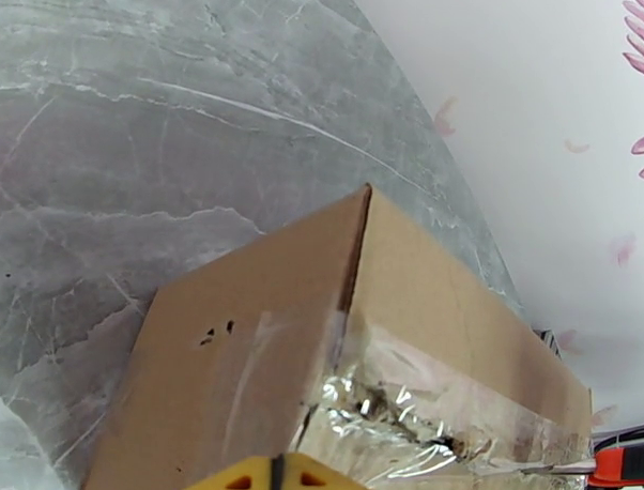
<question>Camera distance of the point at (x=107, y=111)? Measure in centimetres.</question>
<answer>Its depth is about 25.3cm.</answer>
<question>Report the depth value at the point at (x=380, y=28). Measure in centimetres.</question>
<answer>Depth: 58.4cm.</answer>
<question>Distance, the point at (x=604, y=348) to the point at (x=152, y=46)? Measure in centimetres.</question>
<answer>Looks like 74.8cm.</answer>
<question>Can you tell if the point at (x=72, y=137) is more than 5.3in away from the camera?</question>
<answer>yes</answer>
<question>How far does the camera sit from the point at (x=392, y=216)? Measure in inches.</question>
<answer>Roughly 5.1in from the viewpoint.</answer>
